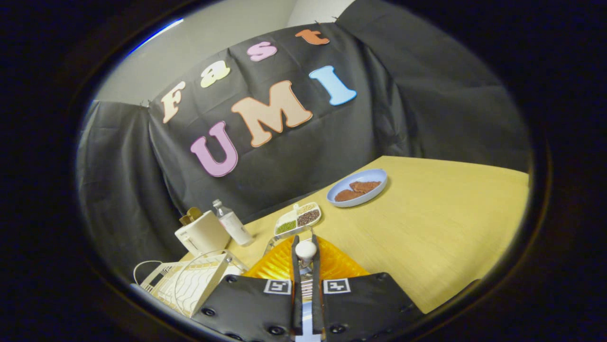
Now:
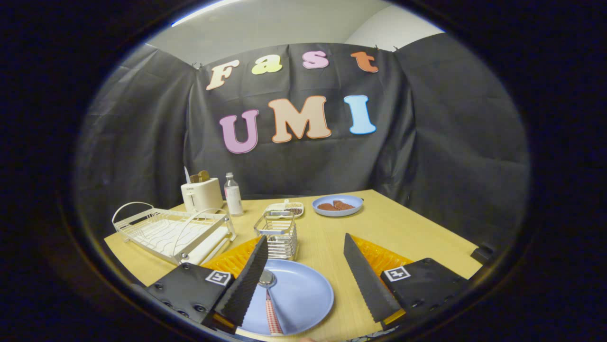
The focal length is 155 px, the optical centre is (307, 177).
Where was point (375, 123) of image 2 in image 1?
[353, 88]
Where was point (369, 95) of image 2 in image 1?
[333, 64]
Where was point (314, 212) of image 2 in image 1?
[334, 207]
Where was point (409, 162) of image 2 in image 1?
[407, 117]
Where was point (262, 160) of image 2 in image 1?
[251, 172]
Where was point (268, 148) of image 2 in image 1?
[252, 157]
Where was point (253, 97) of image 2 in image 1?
[213, 109]
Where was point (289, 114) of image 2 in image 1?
[259, 111]
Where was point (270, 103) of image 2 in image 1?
[233, 108]
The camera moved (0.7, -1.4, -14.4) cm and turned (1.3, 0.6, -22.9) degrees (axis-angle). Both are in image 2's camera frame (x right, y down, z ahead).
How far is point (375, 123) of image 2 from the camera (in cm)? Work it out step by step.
Same point in image 1: (353, 88)
Lens distortion: too large to triangulate
Depth ≈ 84.8 cm
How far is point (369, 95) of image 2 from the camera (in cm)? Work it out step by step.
Same point in image 1: (333, 64)
Lens distortion: too large to triangulate
Depth ≈ 82.5 cm
